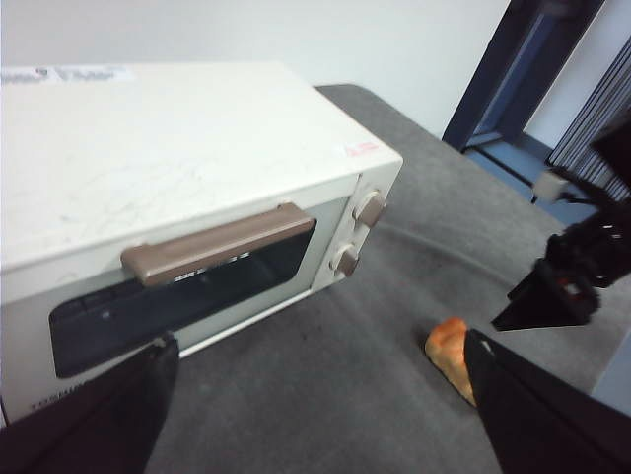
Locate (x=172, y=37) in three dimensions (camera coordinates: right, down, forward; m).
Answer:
(-0.244, -0.324, 0.727)

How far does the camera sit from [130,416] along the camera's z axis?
9.7 cm

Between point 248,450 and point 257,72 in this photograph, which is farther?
point 257,72

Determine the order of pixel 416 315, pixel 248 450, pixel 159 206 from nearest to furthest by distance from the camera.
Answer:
1. pixel 159 206
2. pixel 248 450
3. pixel 416 315

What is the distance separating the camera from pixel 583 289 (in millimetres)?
395

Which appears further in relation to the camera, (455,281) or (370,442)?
(455,281)

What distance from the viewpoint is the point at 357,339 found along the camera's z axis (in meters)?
0.524

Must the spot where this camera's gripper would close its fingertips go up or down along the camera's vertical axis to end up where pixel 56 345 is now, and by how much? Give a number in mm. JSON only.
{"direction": "down", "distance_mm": 39}

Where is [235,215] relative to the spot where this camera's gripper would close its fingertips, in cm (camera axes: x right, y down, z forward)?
(-6.2, -4.5, 19.0)

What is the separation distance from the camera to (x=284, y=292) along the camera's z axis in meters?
0.476

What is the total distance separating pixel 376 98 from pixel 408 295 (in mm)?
668

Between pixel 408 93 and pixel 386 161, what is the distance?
1.049 metres

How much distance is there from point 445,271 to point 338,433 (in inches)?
12.92

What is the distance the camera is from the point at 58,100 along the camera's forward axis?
33.1 centimetres

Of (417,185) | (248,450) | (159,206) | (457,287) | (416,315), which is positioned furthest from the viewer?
(417,185)

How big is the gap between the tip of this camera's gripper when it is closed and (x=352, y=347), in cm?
40.2

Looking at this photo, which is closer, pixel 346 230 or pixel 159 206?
pixel 159 206

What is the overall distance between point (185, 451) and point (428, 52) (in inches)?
49.13

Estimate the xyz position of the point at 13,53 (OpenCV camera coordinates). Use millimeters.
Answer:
(-413, -245, 596)

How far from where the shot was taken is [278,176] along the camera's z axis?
34.7 centimetres

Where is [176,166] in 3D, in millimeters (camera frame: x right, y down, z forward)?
(-103, -50, 317)

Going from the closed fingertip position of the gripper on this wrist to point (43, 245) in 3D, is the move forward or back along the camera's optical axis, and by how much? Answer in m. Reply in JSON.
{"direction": "forward", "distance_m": 0.111}

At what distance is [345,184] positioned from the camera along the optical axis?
395mm

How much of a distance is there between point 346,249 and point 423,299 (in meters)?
0.182

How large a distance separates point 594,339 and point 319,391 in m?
0.451

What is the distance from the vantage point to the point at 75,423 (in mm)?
79

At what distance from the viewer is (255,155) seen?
35.9 cm
